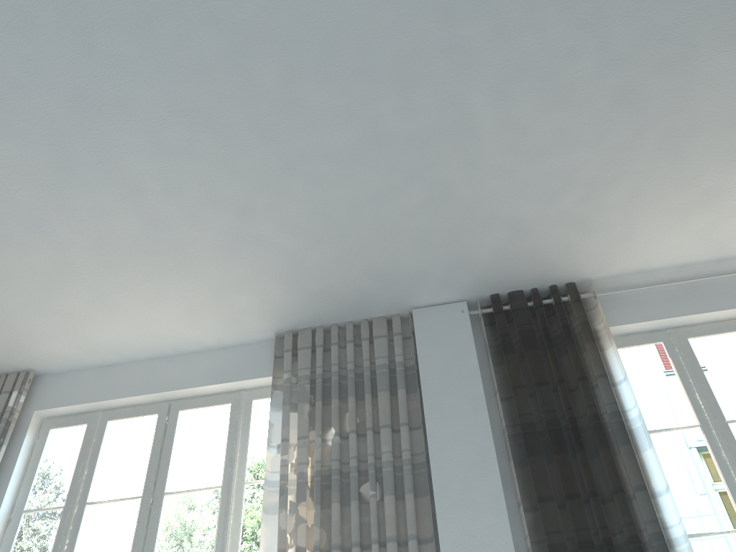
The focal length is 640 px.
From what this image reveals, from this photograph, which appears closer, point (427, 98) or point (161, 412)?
point (427, 98)

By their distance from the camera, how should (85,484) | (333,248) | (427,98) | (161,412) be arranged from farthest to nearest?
(161,412) → (85,484) → (333,248) → (427,98)

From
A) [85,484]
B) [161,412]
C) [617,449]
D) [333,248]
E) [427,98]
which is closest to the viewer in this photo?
[427,98]

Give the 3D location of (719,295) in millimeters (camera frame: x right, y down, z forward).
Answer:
(2282, 71, 4134)

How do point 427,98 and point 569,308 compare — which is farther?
point 569,308

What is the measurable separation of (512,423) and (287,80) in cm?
232

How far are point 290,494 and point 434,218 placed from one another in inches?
72.3

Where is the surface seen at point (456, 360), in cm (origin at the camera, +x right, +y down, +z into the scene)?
(56, 48, 404)

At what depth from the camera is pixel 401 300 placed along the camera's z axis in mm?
4329

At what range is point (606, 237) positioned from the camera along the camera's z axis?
3964 millimetres

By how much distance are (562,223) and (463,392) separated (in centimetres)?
119

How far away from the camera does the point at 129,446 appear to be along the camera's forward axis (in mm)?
4344

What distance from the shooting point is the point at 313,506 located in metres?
3.66

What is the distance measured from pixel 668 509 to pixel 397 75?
103 inches

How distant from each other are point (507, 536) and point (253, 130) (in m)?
2.46

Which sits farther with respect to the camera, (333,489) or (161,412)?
(161,412)

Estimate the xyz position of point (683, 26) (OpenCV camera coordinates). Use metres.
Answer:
(1.46, -1.20, 2.96)

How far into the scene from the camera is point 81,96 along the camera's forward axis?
3091 millimetres

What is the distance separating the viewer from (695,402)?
3.79 m

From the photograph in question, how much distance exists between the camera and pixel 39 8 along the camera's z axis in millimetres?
2770

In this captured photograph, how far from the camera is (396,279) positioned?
4164mm

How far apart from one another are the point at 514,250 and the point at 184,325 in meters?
2.29

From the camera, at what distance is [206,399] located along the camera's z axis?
4.48 m
